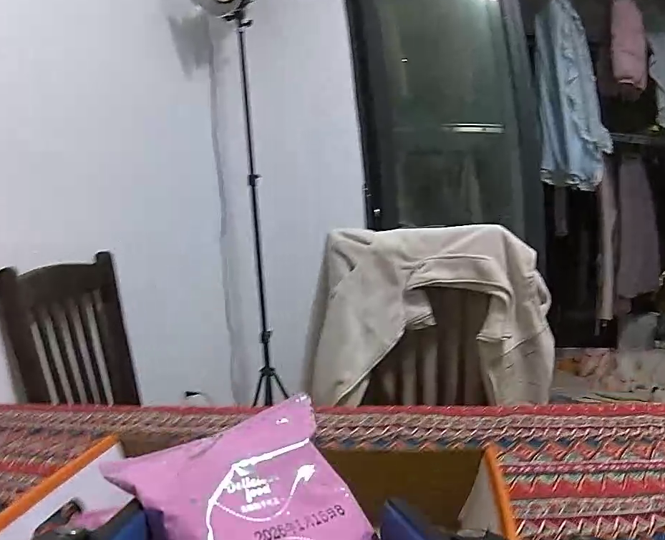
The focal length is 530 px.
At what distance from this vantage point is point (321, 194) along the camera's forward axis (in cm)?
195.2

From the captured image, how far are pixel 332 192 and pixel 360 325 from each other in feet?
2.84

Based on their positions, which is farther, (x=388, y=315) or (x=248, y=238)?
(x=248, y=238)

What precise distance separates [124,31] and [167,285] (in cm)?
80.1

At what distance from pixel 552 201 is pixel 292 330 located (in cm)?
193.3

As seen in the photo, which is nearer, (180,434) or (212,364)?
(180,434)

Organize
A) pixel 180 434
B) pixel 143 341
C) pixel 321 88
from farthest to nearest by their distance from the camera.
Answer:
pixel 321 88
pixel 143 341
pixel 180 434

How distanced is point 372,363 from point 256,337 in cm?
82.2

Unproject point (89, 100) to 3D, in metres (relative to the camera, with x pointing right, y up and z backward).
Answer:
(-0.597, 0.463, -1.225)

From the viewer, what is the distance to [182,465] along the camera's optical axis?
5.03 inches

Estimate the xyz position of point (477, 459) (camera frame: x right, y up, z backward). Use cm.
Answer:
(11.6, -14.2, -38.4)

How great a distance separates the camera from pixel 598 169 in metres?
2.37

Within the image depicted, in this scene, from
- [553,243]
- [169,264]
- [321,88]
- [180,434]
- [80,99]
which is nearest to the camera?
[180,434]

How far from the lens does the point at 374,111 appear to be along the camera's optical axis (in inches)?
79.17

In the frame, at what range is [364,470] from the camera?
39.8cm

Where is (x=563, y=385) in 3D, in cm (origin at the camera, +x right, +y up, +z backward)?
(135.8, -60.6, -284.7)

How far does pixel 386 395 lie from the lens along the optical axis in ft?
4.13

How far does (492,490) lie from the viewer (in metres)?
0.33

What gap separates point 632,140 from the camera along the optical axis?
112.80 inches

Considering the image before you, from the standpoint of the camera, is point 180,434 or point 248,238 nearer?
point 180,434

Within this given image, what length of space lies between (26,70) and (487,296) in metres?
1.14

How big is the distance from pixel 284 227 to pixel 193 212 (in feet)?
1.13

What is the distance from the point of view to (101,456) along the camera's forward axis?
15.99 inches
